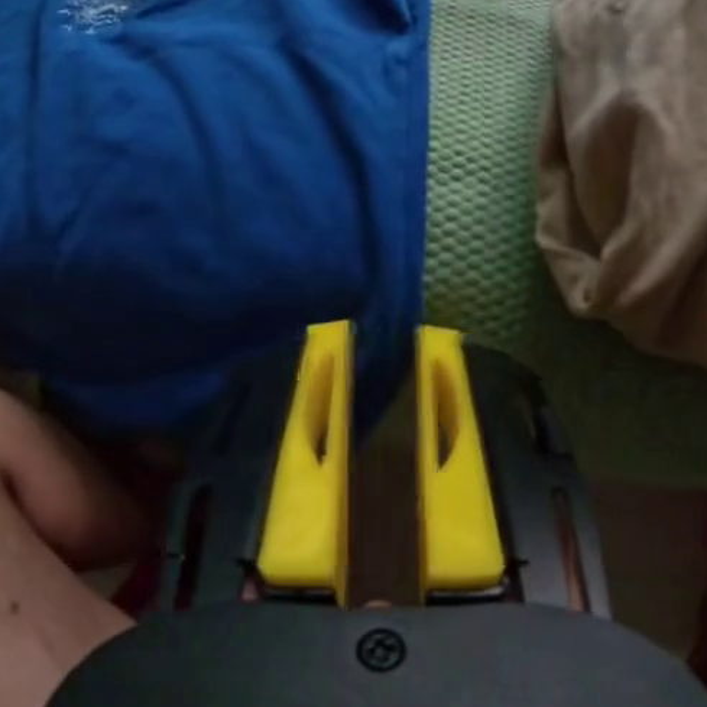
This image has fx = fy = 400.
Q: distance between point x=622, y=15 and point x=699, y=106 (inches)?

Approximately 2.9 in.

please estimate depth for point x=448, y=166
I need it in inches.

I'd estimate 8.8 in.

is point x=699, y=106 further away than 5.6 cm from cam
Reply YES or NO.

YES

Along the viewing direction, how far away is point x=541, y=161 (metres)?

0.181 m or so.

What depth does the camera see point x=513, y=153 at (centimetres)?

I'd say 22.3 cm.

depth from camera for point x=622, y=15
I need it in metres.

The depth is 0.122 m.

